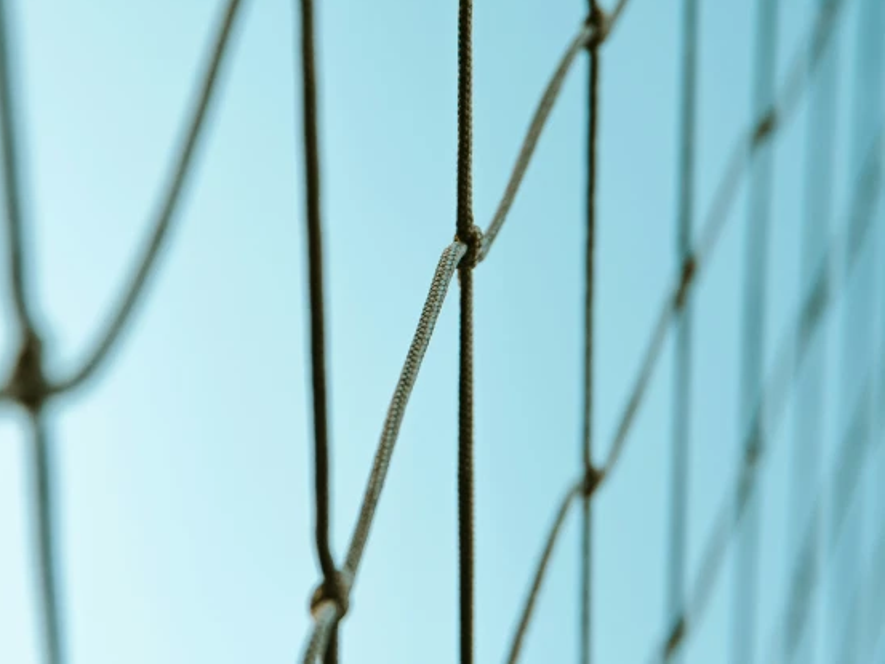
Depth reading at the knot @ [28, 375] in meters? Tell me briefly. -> About 0.319 m from the camera.
